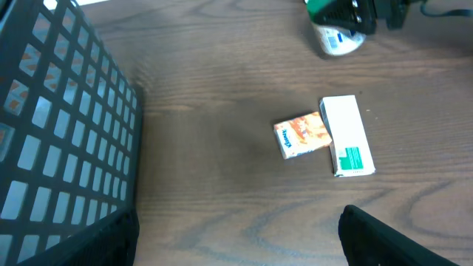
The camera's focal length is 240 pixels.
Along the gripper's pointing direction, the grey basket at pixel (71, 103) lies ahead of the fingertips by 156 mm.
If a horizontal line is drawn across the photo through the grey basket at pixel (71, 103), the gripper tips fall below it.
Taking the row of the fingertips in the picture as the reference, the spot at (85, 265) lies below it.
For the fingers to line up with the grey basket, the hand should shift 167 mm to the left.
